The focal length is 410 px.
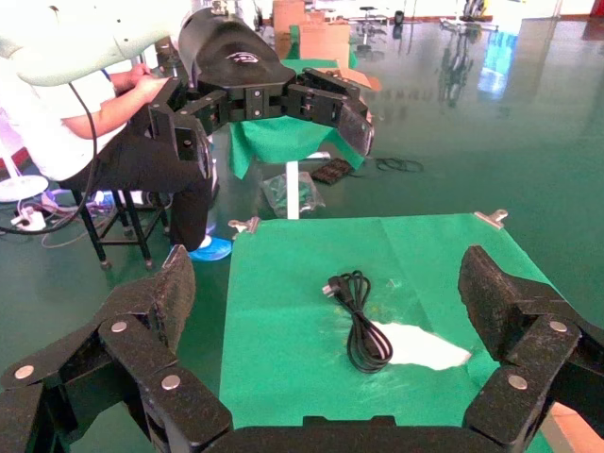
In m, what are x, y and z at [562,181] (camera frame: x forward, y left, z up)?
(2.430, -1.540, 0.265)

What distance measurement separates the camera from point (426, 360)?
608 mm

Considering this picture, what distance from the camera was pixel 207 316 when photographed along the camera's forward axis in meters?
1.639

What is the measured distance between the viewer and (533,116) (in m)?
3.256

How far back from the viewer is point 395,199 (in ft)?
7.372

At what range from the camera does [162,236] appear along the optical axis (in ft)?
6.780

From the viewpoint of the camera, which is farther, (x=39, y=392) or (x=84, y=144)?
(x=84, y=144)

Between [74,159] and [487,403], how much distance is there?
5.003ft

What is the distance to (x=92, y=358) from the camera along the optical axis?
0.096m

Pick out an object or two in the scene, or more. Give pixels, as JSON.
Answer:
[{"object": "coiled power cord", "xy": [359, 316]}]

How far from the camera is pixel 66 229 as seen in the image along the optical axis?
212.4 centimetres

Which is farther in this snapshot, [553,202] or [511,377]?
[553,202]

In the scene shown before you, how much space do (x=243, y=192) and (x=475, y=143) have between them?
162.7cm

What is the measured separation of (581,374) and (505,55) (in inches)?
215.01

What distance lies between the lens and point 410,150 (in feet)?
9.059

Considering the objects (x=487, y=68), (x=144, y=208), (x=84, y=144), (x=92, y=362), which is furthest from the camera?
(x=487, y=68)

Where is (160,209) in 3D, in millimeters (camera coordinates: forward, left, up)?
(2113, 727, 90)

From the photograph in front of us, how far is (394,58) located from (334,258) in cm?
429.2
